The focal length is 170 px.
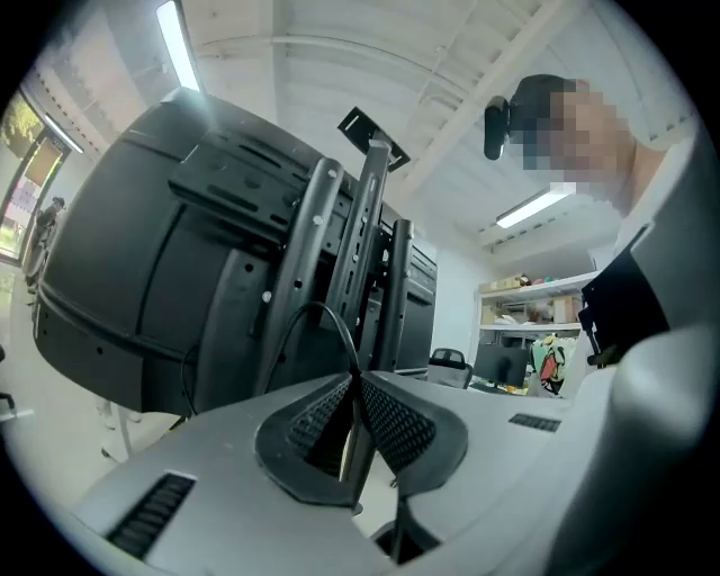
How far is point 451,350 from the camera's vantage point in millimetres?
1520

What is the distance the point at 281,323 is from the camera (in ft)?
0.64

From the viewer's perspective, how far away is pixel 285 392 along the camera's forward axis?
7.9 centimetres

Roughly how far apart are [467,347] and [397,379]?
261.9 cm

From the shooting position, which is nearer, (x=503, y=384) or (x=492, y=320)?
(x=503, y=384)

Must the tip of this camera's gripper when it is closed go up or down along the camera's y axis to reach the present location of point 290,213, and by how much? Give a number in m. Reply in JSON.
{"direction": "up", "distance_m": 0.170}

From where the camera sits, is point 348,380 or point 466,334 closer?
point 348,380

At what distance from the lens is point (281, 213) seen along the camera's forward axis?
0.24 m

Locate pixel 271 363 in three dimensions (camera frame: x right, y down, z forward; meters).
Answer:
(-0.102, 0.096, 0.181)

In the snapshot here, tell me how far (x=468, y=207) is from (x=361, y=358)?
101.52 inches

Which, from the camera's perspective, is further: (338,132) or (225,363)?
(338,132)

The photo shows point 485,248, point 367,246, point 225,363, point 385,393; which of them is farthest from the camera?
point 485,248

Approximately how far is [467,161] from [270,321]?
219.7 centimetres

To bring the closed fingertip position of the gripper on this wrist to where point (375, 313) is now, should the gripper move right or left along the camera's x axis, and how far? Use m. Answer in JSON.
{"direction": "right", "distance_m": 0.039}

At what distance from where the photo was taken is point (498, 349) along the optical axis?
1525mm

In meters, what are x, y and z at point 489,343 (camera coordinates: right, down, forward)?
(1.969, 0.880, 2.071)

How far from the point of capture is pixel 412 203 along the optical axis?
198.6 centimetres

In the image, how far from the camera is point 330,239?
0.30m

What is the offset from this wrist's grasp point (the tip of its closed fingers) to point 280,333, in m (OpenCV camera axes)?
(-0.100, 0.006, 0.082)

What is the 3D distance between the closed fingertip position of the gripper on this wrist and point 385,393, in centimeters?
3.1

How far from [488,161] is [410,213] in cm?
107.0

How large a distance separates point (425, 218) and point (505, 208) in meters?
1.20

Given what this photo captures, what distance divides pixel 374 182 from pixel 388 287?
25.6cm

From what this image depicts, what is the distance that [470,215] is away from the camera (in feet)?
7.08

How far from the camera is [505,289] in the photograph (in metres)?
1.75

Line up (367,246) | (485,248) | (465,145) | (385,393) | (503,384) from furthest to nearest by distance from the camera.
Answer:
(485,248)
(503,384)
(465,145)
(367,246)
(385,393)

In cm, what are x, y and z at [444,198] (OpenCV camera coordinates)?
(117.8, -115.6, 199.2)
